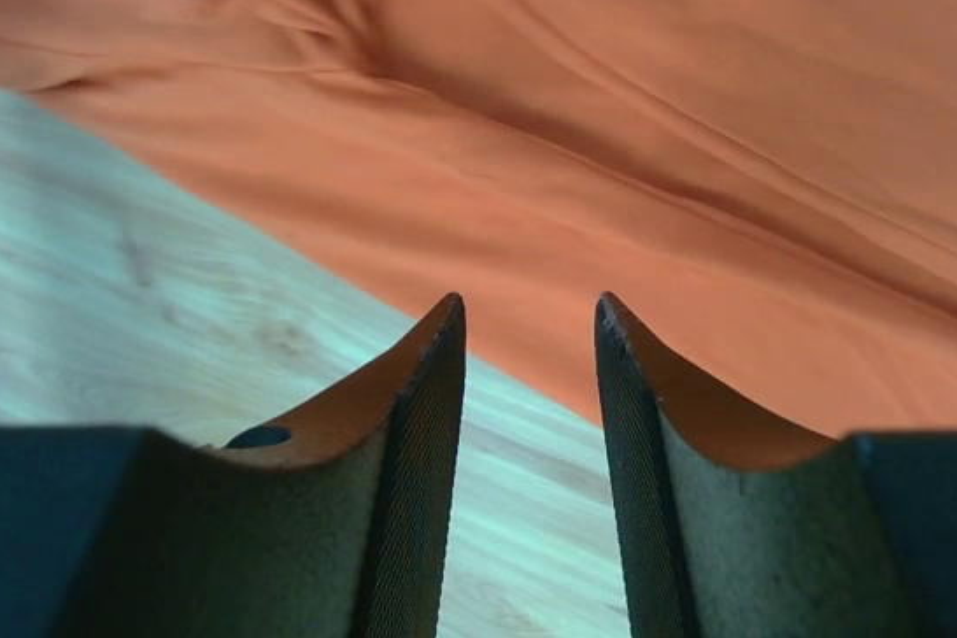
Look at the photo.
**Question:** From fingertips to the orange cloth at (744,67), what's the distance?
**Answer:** 0.092 m

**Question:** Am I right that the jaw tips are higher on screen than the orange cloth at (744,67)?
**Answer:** no

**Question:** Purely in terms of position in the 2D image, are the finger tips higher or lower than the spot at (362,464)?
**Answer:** higher

